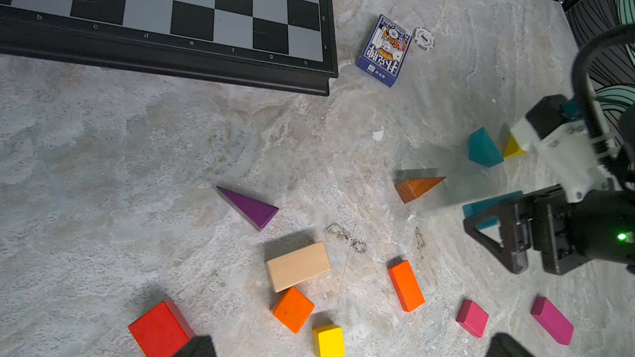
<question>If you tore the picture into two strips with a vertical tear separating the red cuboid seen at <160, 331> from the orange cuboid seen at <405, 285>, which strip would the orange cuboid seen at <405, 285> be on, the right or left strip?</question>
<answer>right</answer>
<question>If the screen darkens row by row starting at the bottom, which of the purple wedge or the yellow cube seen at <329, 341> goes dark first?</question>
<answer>the yellow cube</answer>
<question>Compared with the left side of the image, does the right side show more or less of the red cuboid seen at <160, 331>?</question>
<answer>less</answer>
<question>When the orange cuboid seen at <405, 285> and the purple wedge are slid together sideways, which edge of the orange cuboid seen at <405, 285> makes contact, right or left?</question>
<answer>left</answer>
